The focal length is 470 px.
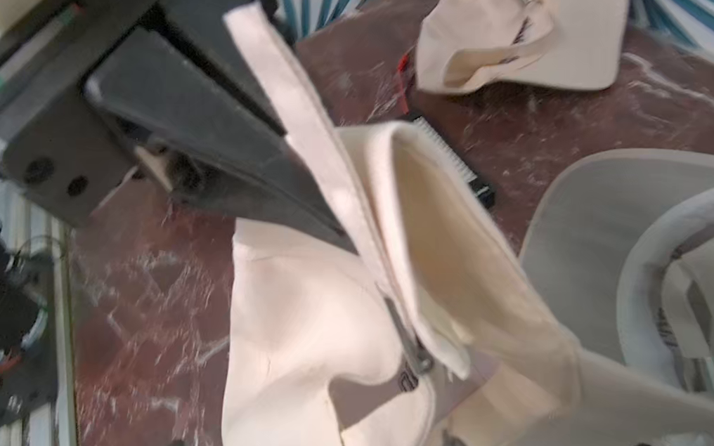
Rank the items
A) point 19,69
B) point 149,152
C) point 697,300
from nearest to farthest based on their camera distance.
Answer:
1. point 19,69
2. point 149,152
3. point 697,300

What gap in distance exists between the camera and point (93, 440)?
0.42 meters

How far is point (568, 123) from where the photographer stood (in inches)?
19.93

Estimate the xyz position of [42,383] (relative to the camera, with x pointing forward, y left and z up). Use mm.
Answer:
(456, 318, -149)

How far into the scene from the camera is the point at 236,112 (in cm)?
10.8

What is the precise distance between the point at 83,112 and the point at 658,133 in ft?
1.67

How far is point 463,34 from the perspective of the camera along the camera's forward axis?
1.924ft

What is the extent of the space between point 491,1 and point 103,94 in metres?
0.58

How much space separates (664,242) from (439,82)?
0.802 feet

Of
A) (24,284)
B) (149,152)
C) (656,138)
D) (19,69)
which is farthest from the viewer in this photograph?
(24,284)

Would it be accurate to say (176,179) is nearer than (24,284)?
Yes

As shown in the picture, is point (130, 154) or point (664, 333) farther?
point (664, 333)

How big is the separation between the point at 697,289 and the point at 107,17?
0.38 meters

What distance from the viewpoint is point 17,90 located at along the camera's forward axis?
0.10m

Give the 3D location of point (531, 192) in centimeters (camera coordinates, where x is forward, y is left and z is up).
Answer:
(46.9, -16.3, 3.0)

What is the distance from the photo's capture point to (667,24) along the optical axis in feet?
1.86

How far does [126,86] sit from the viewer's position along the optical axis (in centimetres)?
10.2

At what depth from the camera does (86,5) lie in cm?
10.7

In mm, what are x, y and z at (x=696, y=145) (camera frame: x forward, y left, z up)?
(459, -304, 68)

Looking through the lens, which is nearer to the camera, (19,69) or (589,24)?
(19,69)

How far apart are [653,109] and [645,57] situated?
0.08m

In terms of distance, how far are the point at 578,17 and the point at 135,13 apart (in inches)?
21.35

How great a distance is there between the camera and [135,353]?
0.46 meters
